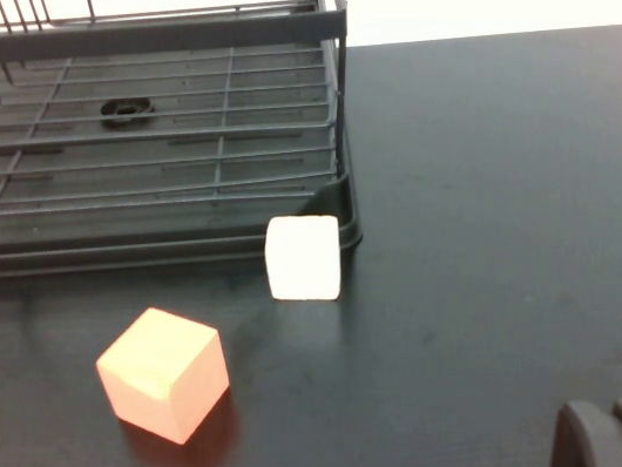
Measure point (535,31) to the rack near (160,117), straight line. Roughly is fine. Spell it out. thirty-six centimetres
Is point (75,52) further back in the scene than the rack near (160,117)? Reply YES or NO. NO
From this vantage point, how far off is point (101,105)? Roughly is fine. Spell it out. fifty-six centimetres
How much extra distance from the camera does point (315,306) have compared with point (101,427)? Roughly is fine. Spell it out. six centimetres
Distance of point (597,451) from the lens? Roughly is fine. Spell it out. ten centimetres
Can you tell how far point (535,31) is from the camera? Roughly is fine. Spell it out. sixty-six centimetres
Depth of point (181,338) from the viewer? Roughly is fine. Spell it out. thirty-one centimetres
